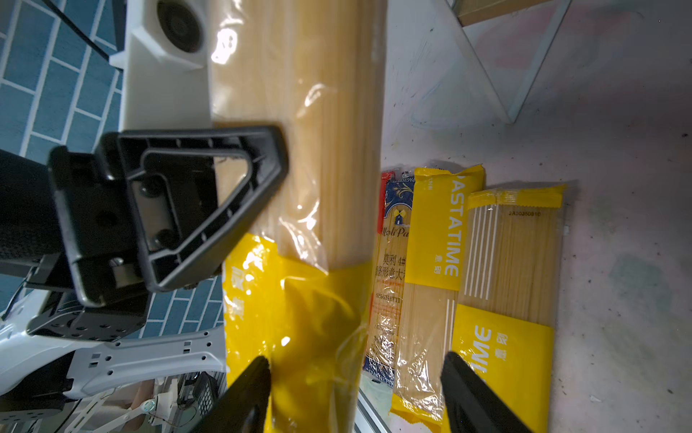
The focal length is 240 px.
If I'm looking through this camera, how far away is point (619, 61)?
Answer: Roughly 10in from the viewpoint.
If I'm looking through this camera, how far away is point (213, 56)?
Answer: Roughly 3in from the viewpoint.
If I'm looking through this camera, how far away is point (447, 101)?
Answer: Roughly 15in from the viewpoint.
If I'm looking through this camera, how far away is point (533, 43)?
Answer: Roughly 12in from the viewpoint.
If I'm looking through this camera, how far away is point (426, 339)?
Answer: Roughly 12in from the viewpoint.
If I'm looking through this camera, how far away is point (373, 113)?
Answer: Roughly 3in from the viewpoint.
